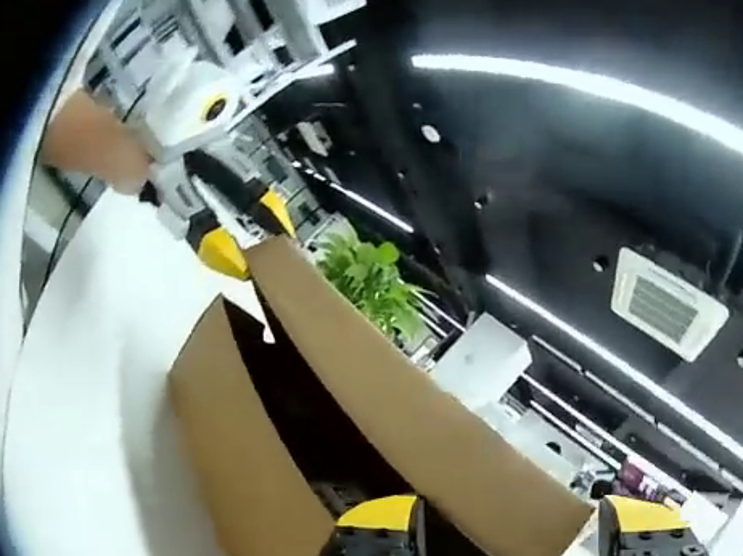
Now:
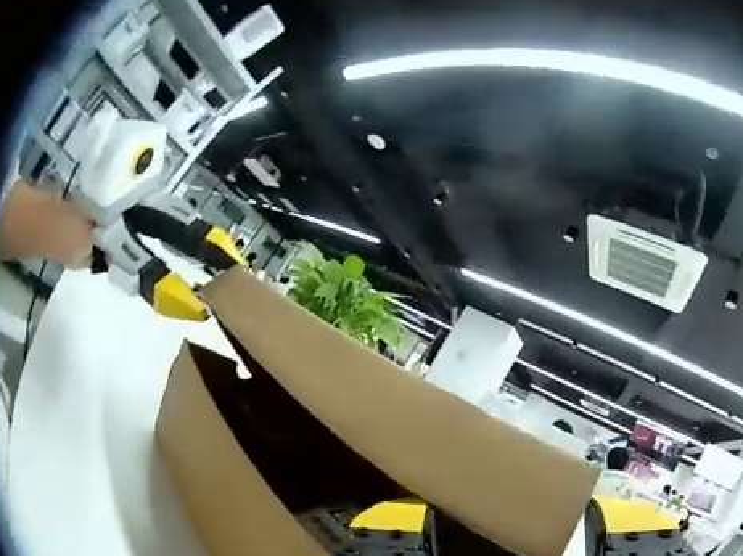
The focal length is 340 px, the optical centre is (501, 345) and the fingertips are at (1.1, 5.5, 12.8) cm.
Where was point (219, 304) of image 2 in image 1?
[259, 267]
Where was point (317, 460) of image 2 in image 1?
[326, 437]
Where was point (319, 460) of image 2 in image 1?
[327, 437]
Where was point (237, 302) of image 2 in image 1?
[276, 269]
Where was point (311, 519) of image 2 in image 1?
[315, 492]
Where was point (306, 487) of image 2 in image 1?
[315, 460]
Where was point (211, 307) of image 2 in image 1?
[252, 269]
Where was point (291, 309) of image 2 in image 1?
[325, 286]
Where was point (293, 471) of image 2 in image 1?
[306, 442]
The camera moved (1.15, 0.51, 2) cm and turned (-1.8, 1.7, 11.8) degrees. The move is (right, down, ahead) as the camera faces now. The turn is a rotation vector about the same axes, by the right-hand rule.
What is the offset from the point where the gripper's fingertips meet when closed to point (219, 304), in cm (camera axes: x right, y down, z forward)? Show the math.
Match in image 1: (259, 267)
Lens distortion: too large to triangulate
Depth ≈ 18.3 cm
Right of the camera ≈ -20.7 cm
Down from the camera ≈ -3.0 cm
Offset = (right, down, depth) − fingertips = (-20.7, -3.0, 18.3) − (1.1, 5.5, 12.8) = (-21.8, -8.5, 5.5) cm
Between the fingers? no
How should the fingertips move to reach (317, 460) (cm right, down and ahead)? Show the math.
Match in image 1: (326, 437)
Lens distortion: too large to triangulate
Depth ≈ 23.6 cm
Right of the camera ≈ -15.0 cm
Down from the camera ≈ 9.3 cm
Offset = (right, down, depth) − fingertips = (-15.0, 9.3, 23.6) − (1.1, 5.5, 12.8) = (-16.1, 3.8, 10.8) cm
Between the fingers? no
